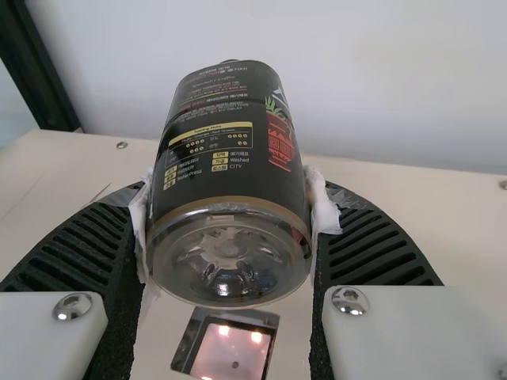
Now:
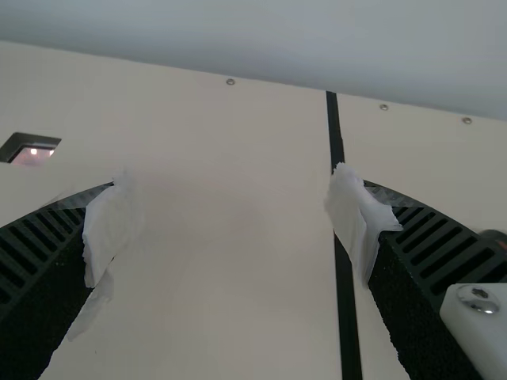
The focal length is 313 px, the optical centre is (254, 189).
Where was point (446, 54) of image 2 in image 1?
out of view
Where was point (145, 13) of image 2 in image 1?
[348, 92]
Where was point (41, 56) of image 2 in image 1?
hidden
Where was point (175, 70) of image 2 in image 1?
[404, 173]
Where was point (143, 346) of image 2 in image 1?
out of view
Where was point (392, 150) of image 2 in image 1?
out of view
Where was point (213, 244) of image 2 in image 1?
out of view
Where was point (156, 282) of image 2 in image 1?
out of view
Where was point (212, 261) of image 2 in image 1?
out of view
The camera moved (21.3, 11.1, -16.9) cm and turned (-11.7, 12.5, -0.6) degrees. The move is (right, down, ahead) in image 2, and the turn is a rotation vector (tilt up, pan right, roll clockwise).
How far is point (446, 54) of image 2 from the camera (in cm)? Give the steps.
Match in image 1: out of view, so can't triangulate
Estimated depth ≈ 50.1 cm
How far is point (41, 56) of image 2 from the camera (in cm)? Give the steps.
Match in image 1: hidden, so can't triangulate
Estimated depth ≈ 49.0 cm
